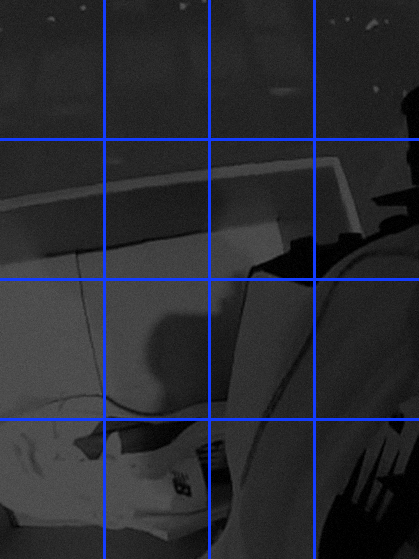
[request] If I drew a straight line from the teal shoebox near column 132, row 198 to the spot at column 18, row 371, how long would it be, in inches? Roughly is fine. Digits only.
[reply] 8
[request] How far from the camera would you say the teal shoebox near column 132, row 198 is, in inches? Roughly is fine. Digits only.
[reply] 10
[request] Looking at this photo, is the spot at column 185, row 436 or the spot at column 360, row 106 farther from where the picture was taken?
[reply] spot at column 360, row 106
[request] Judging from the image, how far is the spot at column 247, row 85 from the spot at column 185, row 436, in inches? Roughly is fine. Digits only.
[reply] 16
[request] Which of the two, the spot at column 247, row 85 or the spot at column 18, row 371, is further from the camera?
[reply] spot at column 247, row 85
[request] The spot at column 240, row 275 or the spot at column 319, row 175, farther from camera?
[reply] spot at column 240, row 275
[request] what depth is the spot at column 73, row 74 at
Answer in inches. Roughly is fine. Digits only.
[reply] 15
